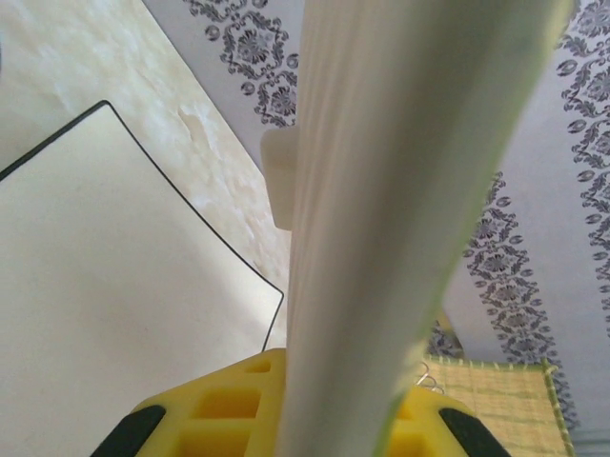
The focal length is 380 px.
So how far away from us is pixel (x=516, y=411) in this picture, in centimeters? It's roughly 50.2 centimeters from the lens.
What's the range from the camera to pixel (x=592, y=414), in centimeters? 63.1 centimeters from the camera.
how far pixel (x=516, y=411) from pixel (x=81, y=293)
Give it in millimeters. It's about 549 millimeters.
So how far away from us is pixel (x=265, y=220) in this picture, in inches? Depth: 16.3 inches.
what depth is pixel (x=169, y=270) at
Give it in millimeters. It's roughly 276 millimeters from the lens.
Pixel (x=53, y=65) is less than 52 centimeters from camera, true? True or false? True.
